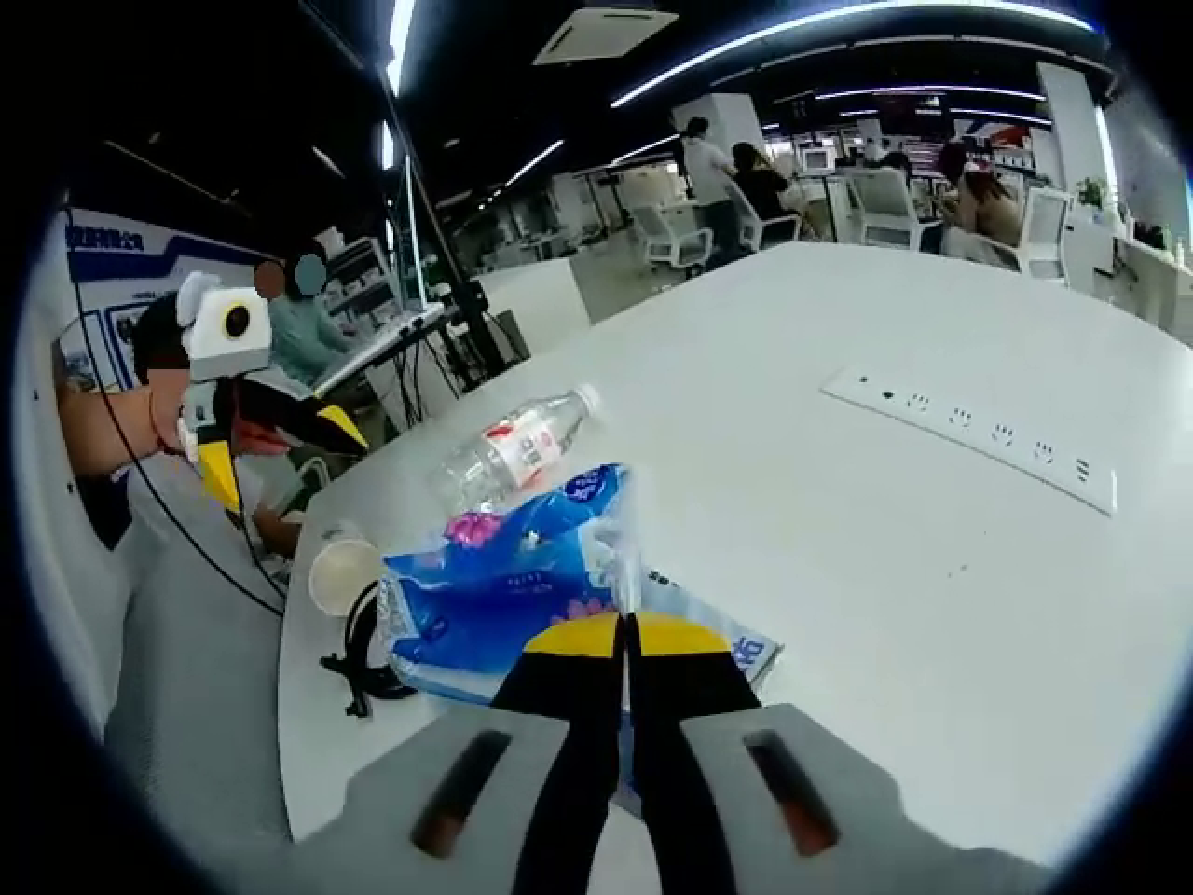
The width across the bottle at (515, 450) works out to 0.056 metres.
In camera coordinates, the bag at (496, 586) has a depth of 0.136 metres.
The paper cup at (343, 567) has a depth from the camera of 0.247 metres.
